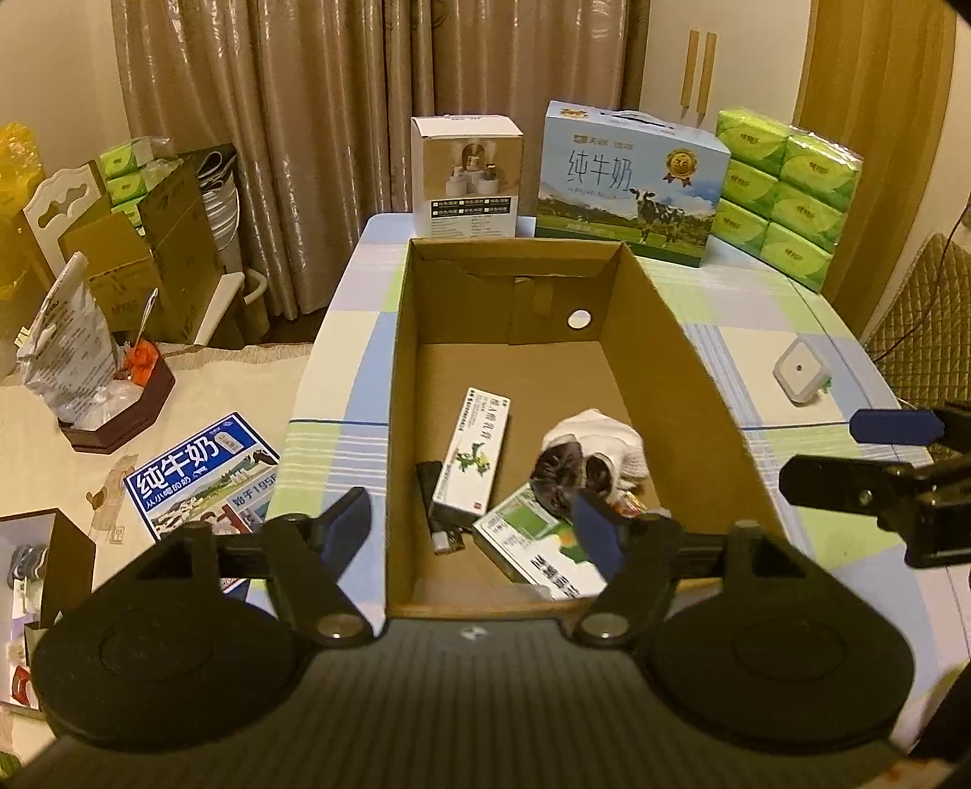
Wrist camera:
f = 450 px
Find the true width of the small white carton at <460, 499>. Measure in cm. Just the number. 3.8
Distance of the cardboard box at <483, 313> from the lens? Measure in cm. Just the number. 46.5
